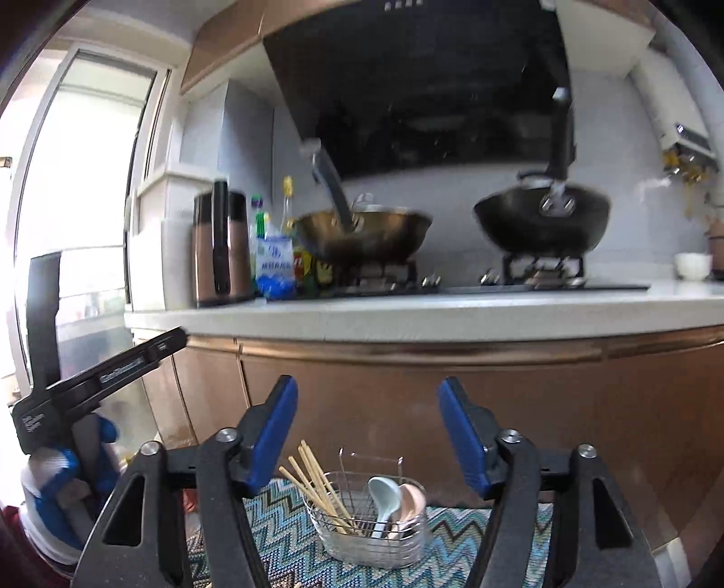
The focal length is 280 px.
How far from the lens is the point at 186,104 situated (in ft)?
2.402

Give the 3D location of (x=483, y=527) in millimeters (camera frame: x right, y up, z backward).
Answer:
(170, -324, -290)

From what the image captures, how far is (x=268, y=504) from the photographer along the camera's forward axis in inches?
15.03

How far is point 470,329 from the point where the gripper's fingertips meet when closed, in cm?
21.3

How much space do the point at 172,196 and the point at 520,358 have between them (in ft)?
2.514

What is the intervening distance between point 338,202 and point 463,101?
53.4 cm

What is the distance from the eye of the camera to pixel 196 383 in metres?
0.513

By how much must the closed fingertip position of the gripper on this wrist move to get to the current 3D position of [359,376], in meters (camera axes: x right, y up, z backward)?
(-0.013, -0.056, -0.242)

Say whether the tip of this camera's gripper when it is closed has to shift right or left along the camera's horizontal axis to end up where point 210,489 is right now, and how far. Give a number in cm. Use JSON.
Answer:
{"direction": "left", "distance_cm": 4.2}

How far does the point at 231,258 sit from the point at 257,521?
1.645 ft

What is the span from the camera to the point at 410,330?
0.332 meters

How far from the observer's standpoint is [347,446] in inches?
15.77

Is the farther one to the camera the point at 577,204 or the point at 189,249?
the point at 189,249

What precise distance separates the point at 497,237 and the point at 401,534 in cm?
54.3

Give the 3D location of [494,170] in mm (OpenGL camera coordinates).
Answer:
(407, 444, -758)

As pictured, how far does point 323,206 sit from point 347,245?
0.487m

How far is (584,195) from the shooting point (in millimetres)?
337

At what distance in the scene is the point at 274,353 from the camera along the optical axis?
1.360ft

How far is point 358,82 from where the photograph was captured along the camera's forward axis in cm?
54.7

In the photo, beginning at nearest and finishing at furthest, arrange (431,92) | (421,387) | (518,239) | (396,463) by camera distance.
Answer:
(421,387)
(396,463)
(518,239)
(431,92)

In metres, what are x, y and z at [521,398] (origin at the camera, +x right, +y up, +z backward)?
(0.194, -0.115, -0.304)

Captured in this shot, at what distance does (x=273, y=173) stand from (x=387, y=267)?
2.366 ft

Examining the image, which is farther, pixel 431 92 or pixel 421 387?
pixel 431 92

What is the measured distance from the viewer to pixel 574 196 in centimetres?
34.0

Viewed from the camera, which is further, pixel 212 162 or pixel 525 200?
pixel 212 162

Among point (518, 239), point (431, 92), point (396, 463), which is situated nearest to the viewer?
point (396, 463)

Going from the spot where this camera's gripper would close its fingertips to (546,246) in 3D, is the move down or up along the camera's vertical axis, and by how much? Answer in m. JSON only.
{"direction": "up", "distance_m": 0.154}
